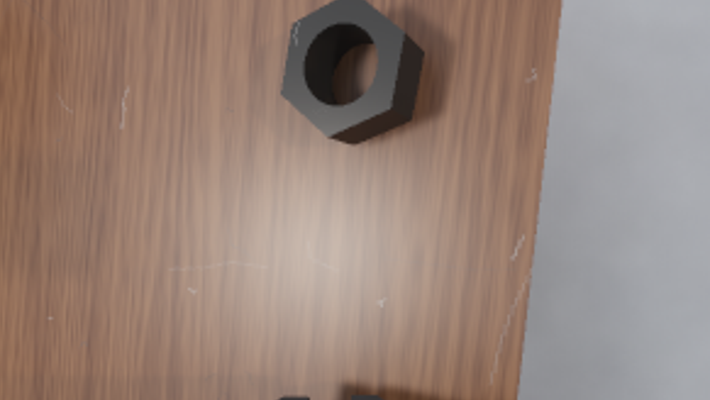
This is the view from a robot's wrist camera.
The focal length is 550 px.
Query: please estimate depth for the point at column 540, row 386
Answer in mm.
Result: 749 millimetres.
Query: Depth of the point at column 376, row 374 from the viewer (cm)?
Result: Its depth is about 12.3 centimetres.
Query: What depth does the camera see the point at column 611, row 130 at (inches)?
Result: 28.8 inches, roughly.
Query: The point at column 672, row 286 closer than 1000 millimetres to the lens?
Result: yes
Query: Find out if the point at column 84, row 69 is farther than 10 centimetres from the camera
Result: yes
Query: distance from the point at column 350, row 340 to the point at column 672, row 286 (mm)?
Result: My estimate is 704 millimetres.
